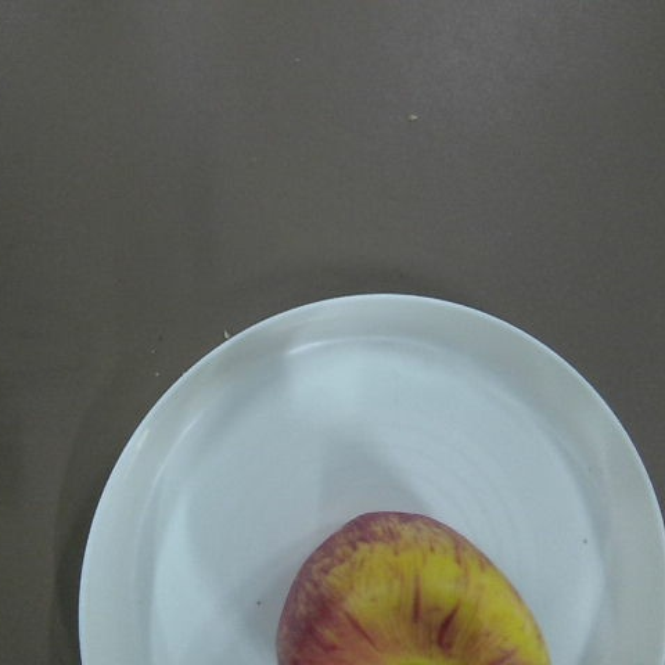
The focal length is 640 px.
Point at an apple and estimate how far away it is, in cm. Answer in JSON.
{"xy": [398, 589], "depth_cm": 15.7}
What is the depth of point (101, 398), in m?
0.212
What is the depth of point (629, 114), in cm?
24.2
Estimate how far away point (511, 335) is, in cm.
21.4
